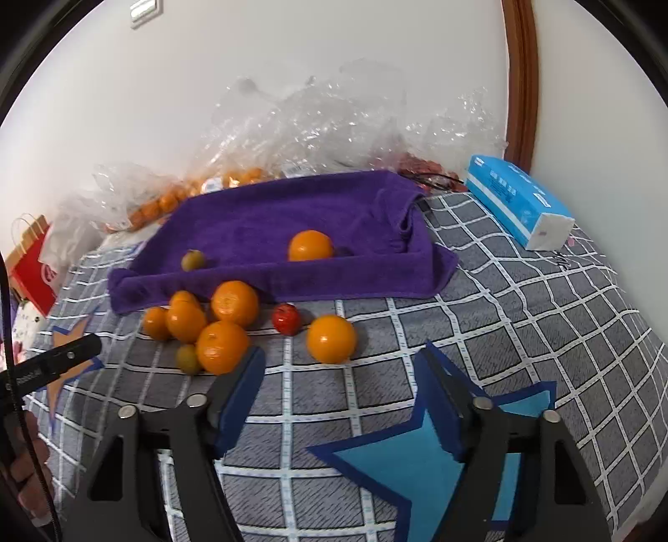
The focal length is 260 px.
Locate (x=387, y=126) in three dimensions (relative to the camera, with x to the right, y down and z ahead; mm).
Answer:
(69, -222, 310)

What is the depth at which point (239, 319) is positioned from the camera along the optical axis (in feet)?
0.626

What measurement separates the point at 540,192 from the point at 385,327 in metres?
0.260

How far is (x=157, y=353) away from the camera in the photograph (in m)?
0.185

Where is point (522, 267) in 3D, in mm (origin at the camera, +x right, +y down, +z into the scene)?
(187, -17, 213)

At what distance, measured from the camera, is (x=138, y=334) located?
0.201 metres

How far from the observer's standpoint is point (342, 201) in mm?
348

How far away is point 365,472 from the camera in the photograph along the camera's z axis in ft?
0.371

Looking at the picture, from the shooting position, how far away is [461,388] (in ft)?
0.254

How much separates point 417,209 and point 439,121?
0.296 m

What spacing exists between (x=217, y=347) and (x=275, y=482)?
9.6cm

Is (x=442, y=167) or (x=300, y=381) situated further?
(x=442, y=167)

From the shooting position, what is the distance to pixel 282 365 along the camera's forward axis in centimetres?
17.6

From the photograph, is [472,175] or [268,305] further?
[472,175]

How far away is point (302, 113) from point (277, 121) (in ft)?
0.192

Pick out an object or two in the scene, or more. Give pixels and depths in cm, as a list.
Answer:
- small green-yellow fruit [192, 260]: 24.5 cm
- blue tissue pack [517, 200]: 23.6 cm
- purple towel [292, 225]: 30.9 cm
- lone orange [331, 338]: 16.4 cm
- small red fruit [286, 319]: 19.0 cm
- green fruit [188, 359]: 16.4 cm

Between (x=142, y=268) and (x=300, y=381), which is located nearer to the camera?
(x=300, y=381)

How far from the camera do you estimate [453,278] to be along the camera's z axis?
0.219 m
